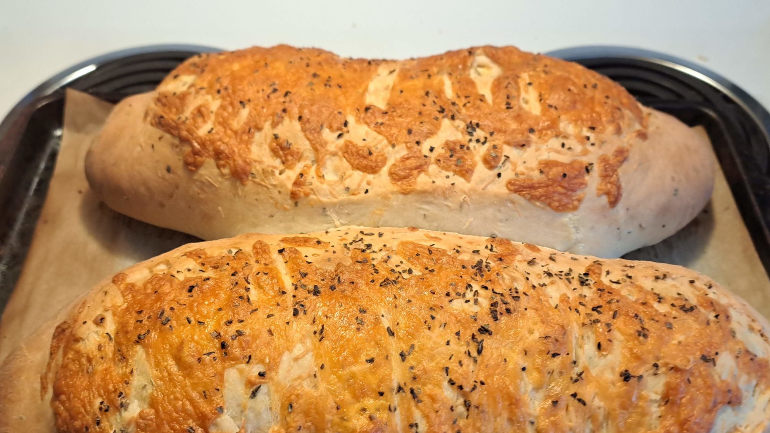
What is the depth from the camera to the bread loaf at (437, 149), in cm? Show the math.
Opposite edges: (101, 129), (714, 161)
Actual size parallel to the image plane ≈ 37.8 cm
Size in the image = √((714 - 101)² + (161 - 129)²) = 614 px
Focal length ≈ 750 px
Depth = focal length × actual size / size in the image = 750 × 37.8 / 614 = 46.2 cm
